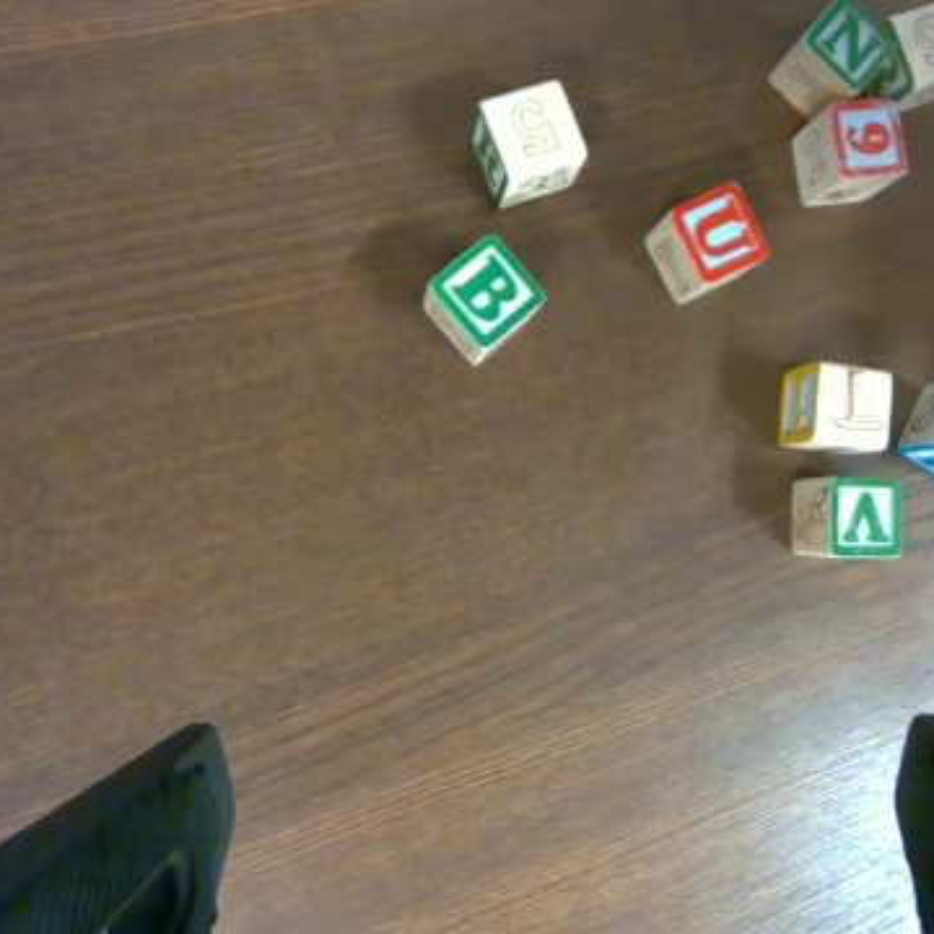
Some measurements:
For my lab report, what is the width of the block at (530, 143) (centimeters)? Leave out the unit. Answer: 3.7
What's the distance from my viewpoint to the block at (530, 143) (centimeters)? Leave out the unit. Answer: 29.2
